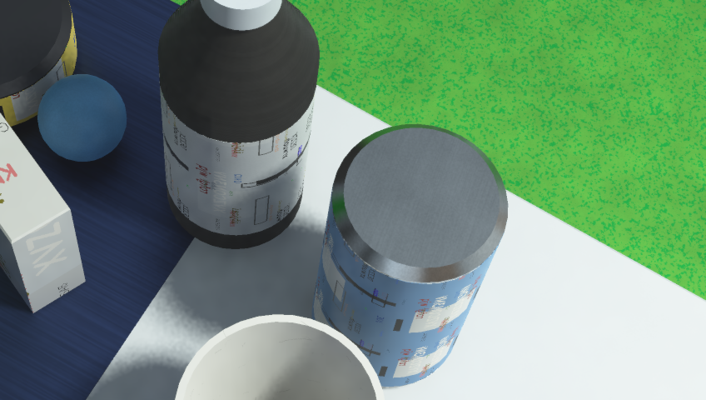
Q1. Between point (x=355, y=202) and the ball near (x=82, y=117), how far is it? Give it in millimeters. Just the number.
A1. 162

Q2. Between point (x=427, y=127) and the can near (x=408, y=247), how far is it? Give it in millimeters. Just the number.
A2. 51

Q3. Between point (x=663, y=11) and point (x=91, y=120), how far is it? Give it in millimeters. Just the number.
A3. 1197

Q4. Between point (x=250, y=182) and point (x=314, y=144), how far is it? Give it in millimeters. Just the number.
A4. 91

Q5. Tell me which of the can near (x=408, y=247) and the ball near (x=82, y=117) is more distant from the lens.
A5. ball

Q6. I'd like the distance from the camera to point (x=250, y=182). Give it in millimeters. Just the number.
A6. 554

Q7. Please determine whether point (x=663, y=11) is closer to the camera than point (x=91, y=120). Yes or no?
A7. no

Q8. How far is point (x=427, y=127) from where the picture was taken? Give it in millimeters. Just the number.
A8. 509

